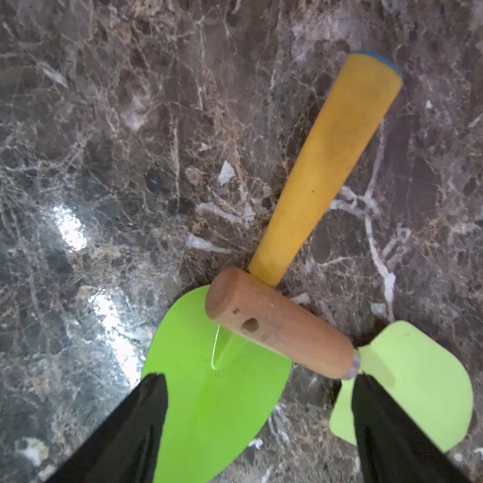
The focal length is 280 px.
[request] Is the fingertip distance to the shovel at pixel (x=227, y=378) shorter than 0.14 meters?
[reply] Yes
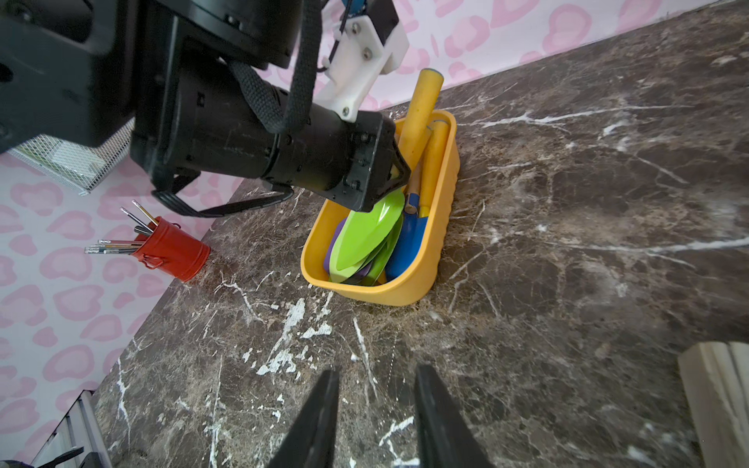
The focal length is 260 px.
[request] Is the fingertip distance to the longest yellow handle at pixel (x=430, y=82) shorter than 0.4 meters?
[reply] Yes
